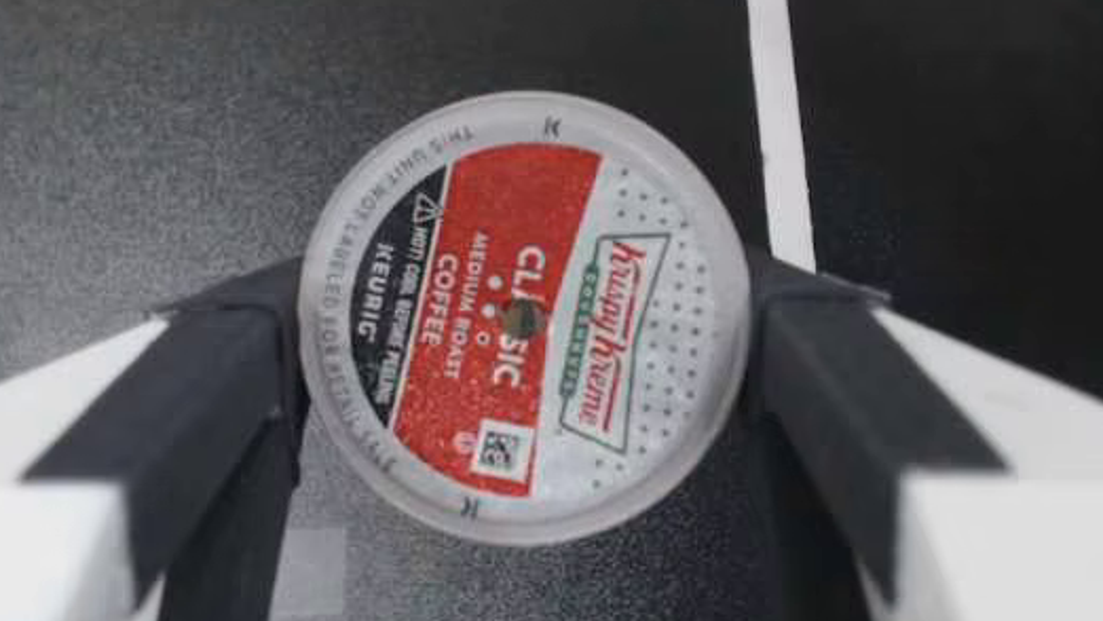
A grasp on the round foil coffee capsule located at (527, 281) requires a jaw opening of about 3.7 centimeters.
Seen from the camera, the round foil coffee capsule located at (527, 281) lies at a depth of 11.2 centimeters.
